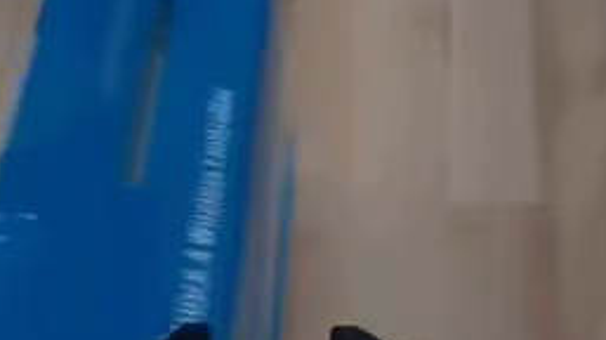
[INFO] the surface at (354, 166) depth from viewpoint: 401 millimetres.
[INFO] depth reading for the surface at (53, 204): 178 millimetres.
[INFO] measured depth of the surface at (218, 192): 180 millimetres.
